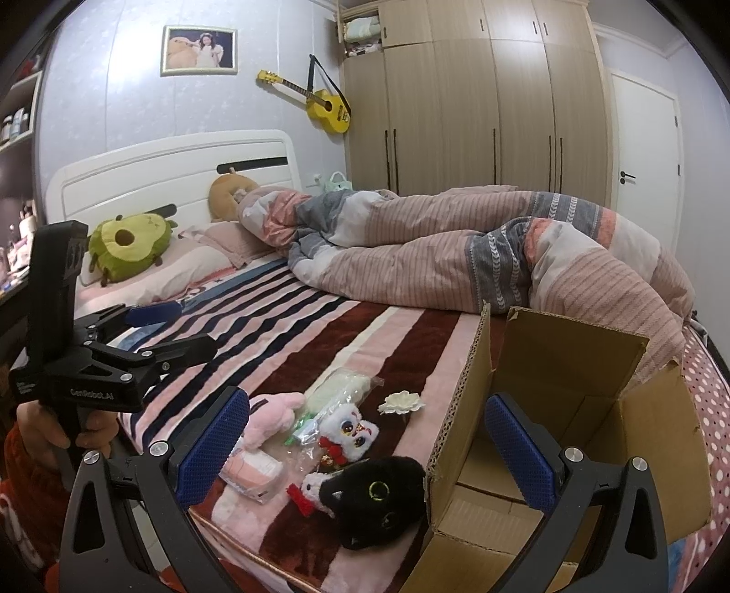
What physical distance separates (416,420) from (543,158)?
2020 millimetres

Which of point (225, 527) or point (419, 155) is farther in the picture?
point (419, 155)

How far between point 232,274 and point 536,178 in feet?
6.437

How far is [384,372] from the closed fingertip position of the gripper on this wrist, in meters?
0.281

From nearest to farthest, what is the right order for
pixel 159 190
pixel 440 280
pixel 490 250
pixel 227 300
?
pixel 490 250 → pixel 440 280 → pixel 227 300 → pixel 159 190

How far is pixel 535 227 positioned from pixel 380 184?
1965mm

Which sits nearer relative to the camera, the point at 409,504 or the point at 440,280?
the point at 409,504

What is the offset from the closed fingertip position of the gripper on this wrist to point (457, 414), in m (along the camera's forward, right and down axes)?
(0.008, 0.049, 0.019)

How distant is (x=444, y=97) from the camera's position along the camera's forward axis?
1.570 m

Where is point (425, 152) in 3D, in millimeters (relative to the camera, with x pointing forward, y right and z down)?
(1871, 472, -1215)

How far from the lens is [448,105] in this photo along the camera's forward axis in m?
1.589

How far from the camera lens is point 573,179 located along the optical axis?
1.388 m

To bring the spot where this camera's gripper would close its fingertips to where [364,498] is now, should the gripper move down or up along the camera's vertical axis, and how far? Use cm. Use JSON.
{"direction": "down", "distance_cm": 11.4}

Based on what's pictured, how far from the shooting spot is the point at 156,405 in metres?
0.362

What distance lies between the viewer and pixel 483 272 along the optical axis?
0.494m

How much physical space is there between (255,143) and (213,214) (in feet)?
1.717

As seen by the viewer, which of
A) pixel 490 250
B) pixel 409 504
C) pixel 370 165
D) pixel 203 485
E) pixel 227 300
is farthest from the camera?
pixel 370 165

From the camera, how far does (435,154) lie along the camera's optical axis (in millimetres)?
1840

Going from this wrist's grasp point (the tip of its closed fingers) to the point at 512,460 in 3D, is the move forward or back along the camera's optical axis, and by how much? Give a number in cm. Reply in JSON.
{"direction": "back", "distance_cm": 5.0}

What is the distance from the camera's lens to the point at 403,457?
0.763ft

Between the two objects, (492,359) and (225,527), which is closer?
(225,527)

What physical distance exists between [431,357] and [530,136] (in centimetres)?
193.0

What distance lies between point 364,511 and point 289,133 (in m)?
2.074

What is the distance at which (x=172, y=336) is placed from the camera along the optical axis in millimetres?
549

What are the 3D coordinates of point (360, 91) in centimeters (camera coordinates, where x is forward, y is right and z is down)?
(183.2, -2.6, -184.2)

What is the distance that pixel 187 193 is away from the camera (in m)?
1.036

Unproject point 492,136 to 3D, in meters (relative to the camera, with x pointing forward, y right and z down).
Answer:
(1.557, 0.909, -1.242)
